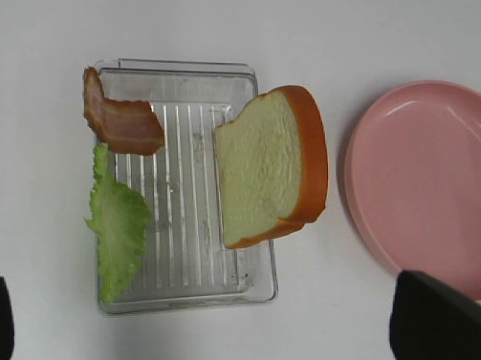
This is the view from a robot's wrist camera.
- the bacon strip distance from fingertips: 0.303 m.
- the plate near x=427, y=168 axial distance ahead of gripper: 0.332 m.
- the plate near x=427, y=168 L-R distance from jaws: 0.224 m right.
